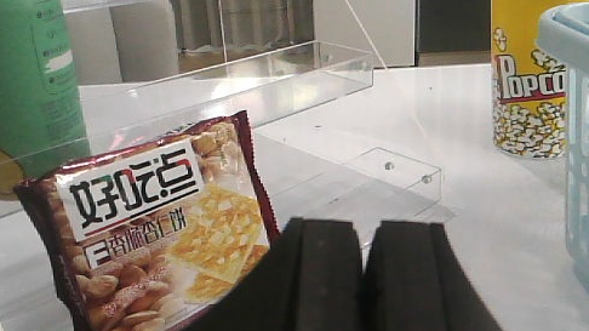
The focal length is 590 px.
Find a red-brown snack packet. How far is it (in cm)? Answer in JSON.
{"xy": [152, 227], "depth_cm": 34.8}
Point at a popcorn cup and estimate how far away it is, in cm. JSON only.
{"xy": [529, 79], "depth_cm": 58.7}
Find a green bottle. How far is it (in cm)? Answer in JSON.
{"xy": [30, 118], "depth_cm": 33.6}
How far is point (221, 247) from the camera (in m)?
0.38
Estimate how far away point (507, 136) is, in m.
0.63
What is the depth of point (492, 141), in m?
0.67
